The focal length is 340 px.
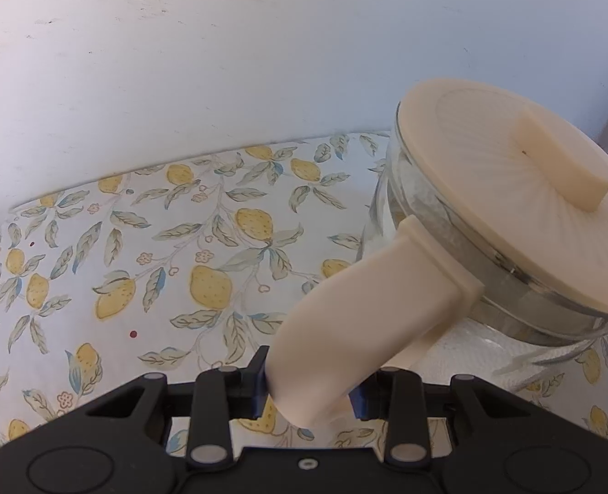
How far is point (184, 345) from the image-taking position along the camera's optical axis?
238 mm

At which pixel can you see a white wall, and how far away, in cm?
(219, 49), 29.3 cm

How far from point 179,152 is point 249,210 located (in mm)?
128

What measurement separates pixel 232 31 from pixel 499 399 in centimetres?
35.0

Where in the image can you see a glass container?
(533,318)

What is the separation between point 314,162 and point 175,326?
23.5cm

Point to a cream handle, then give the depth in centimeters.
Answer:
(364, 318), 9.7 centimeters

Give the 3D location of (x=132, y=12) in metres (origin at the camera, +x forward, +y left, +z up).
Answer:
(0.230, 0.157, 0.219)

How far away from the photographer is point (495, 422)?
62 millimetres

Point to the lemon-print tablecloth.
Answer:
[173, 250]

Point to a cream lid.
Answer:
(533, 213)

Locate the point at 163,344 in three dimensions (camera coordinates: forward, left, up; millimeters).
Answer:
(237, 107, -72)

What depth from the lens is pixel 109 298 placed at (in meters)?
0.26

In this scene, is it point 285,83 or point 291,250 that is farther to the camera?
point 285,83

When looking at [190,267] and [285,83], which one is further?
[285,83]

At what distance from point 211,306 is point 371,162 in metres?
0.24

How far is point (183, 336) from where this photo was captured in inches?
9.54

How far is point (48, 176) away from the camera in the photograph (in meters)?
0.32

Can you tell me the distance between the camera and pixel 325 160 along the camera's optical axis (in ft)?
1.26

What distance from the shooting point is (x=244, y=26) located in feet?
0.93

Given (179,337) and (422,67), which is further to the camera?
(422,67)

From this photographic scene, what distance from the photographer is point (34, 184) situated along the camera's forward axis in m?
0.32
